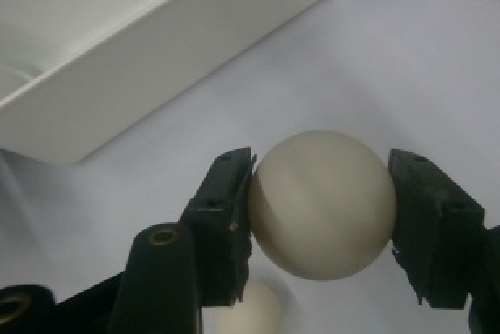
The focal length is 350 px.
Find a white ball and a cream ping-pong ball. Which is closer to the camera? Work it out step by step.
White ball: pixel (248, 321), depth: about 18.9 cm
Cream ping-pong ball: pixel (321, 203), depth: about 8.6 cm
Comparison: 8.6 < 18.9
Answer: cream ping-pong ball
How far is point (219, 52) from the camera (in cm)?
24.9
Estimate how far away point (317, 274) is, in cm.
8.9
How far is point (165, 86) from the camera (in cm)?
23.9
